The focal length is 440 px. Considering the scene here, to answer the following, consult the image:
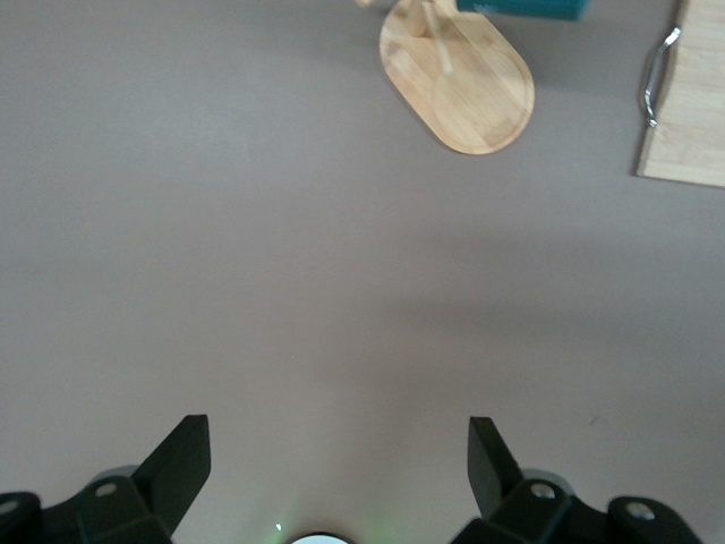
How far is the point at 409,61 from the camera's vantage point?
21.28 inches

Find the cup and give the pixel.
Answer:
(532, 8)

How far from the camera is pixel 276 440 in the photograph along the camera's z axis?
66.5cm

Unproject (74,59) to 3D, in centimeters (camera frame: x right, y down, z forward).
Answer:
(-36.9, -27.5, 55.0)

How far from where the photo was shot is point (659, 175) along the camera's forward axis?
1.846 ft

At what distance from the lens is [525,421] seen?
656mm

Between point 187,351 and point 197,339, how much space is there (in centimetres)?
2.5

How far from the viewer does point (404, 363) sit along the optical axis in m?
0.637

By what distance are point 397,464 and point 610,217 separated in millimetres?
472

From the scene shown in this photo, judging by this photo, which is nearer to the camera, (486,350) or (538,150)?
(538,150)

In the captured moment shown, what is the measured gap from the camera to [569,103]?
55.9 centimetres

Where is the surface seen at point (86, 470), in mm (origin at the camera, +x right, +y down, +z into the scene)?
(-436, 302, 678)

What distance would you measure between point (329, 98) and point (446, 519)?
0.653 metres

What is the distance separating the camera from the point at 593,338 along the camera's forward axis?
2.059 ft

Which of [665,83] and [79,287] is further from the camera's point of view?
[79,287]

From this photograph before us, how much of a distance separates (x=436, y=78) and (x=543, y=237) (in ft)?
0.826

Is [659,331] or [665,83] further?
[659,331]

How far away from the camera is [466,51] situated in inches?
21.16
